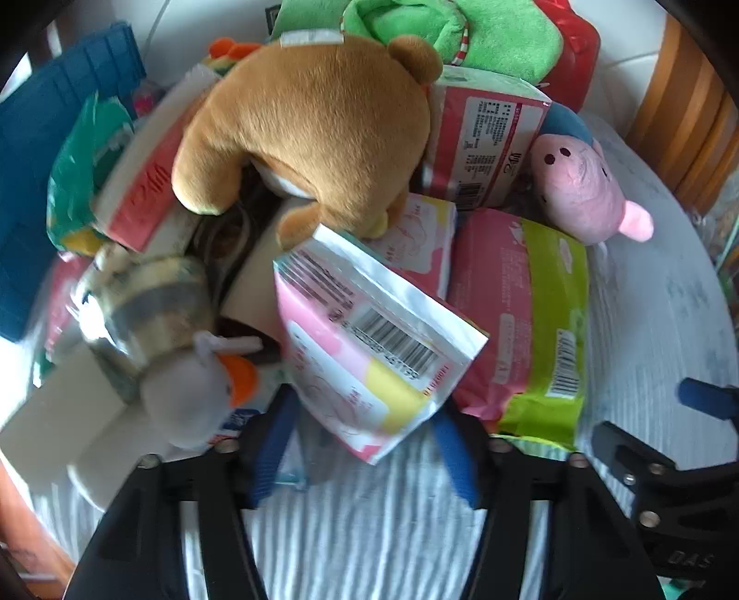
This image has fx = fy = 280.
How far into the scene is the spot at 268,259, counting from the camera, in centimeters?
Relative to the camera, the spot at 268,259 sits at a depth of 15.0 centimeters.
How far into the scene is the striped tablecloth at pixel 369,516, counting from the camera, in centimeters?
Relative to the camera, the striped tablecloth at pixel 369,516 sits at a depth of 12.9 centimeters.
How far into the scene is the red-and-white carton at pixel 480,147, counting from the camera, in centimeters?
Relative to the camera, the red-and-white carton at pixel 480,147 sits at a depth of 15.2 centimeters.
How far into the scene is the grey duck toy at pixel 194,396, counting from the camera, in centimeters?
Relative to the camera, the grey duck toy at pixel 194,396 sits at a depth of 9.1 centimeters.
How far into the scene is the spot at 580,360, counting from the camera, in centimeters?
Relative to the camera, the spot at 580,360 sits at a depth of 13.4 centimeters.
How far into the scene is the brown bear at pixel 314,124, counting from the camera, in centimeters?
Relative to the camera, the brown bear at pixel 314,124 sits at a depth of 7.9 centimeters.
